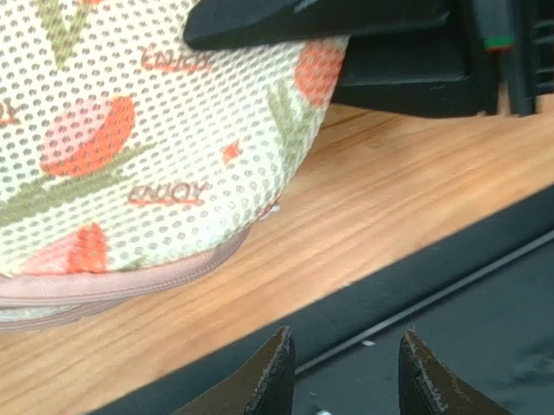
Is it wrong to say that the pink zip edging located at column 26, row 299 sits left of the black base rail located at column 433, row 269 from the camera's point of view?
no
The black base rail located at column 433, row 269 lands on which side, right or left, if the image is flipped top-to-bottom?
right
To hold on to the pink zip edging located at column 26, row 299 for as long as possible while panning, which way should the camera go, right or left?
left
